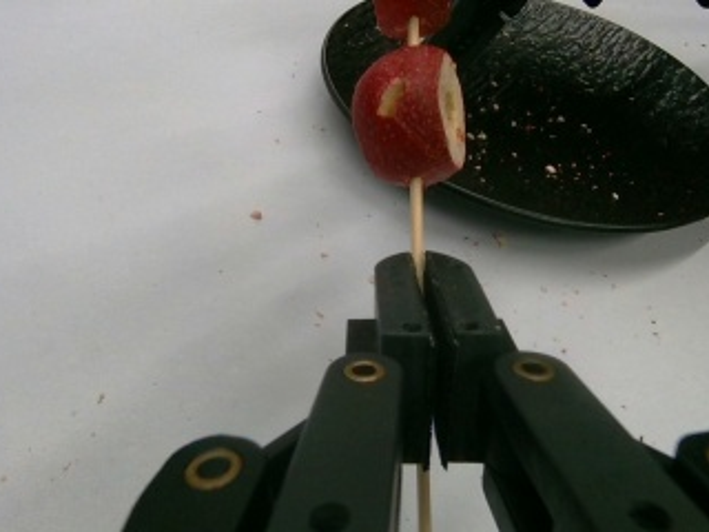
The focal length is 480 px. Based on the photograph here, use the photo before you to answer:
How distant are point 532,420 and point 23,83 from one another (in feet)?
0.87

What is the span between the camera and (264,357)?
0.15 metres

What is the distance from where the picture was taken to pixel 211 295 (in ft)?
0.54

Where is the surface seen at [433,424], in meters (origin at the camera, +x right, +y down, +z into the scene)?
(0.013, 0.027, 0.082)

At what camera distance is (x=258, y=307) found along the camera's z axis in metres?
0.16

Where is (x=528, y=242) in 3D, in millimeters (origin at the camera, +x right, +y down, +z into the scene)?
(71, -10, 195)

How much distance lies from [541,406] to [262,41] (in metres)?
0.27

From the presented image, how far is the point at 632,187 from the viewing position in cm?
20.4

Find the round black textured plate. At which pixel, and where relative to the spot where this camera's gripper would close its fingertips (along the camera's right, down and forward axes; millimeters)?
[610, 123], offset (119, -81, 129)

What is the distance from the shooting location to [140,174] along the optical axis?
0.648 ft

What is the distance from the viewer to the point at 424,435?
0.08 meters

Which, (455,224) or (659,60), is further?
(659,60)

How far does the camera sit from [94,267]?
166 millimetres

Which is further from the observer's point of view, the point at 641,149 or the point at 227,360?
the point at 641,149

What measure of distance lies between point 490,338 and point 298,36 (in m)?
0.26

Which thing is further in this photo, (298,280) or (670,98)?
(670,98)

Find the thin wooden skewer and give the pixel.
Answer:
(417,218)

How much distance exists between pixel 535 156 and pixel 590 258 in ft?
0.18

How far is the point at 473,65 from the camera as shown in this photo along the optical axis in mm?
264
